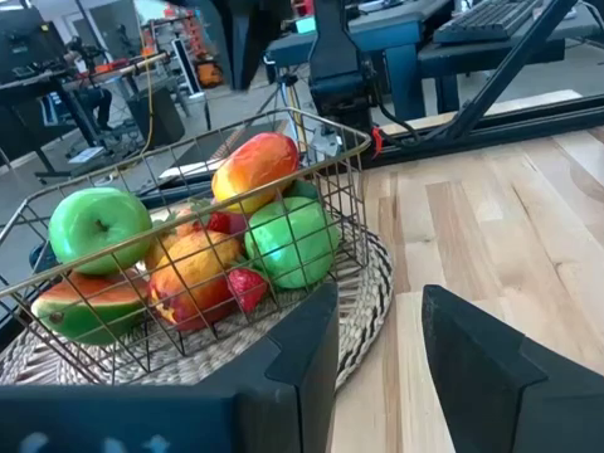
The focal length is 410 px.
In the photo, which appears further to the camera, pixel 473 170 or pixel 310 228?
pixel 473 170

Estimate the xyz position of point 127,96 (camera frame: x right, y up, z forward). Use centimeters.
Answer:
(-173.8, 131.2, 430.0)

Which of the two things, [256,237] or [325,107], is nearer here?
[256,237]

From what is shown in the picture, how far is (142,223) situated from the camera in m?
0.39

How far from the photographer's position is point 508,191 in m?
0.43

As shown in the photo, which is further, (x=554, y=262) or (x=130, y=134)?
(x=130, y=134)

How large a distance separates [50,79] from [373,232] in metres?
4.48

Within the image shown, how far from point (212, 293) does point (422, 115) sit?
2.615 feet

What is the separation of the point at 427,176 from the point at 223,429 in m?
0.52

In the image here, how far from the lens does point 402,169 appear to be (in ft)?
1.84

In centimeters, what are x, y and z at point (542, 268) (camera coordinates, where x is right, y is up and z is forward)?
(20.2, -3.5, 32.1)

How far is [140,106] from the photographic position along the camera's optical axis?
170.53 inches

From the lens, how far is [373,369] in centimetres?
29.0

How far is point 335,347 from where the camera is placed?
3.59 inches

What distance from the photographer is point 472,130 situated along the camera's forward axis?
552 millimetres

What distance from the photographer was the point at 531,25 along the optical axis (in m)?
0.47

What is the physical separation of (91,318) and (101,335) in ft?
0.06

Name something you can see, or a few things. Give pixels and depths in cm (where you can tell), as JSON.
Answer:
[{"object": "basket", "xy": [331, 189]}, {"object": "mat", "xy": [366, 296], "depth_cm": 34.8}]
